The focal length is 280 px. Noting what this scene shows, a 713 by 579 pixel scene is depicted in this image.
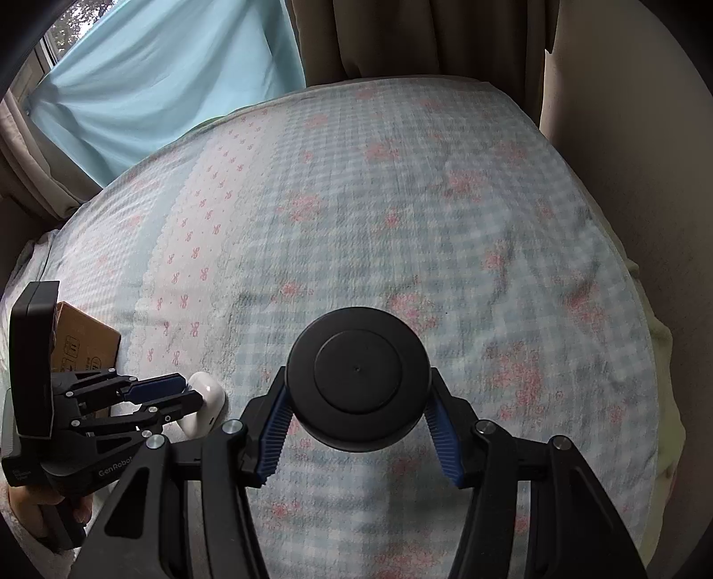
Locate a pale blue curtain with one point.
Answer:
(156, 75)

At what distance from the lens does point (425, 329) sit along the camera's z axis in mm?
198

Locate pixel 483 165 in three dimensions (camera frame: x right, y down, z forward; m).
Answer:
(0.146, -0.159, 0.258)

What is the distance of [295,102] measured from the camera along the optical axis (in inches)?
15.84

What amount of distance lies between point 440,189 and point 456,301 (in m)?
0.125

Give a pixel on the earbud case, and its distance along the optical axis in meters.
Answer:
[207,401], 0.188 meters

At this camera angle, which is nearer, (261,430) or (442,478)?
(261,430)

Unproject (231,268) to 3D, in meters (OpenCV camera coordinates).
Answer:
(-0.127, -0.037, 0.258)

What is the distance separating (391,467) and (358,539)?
6.2cm

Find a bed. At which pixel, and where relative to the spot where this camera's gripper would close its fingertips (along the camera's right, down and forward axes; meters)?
[401, 187], offset (0.046, -0.157, 0.131)

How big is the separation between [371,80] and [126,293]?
21.70 inches

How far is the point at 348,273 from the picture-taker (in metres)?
0.229

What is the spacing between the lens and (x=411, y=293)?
0.211m

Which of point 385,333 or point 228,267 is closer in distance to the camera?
point 385,333

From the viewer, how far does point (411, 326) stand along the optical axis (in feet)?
0.656

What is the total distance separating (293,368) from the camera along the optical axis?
96 millimetres

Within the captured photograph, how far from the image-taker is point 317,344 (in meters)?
0.099

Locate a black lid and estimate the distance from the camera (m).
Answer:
[358, 377], 0.092 m

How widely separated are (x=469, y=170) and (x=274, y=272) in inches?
9.17

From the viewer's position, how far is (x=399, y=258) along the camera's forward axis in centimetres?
22.7

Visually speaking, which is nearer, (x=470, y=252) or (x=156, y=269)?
(x=470, y=252)
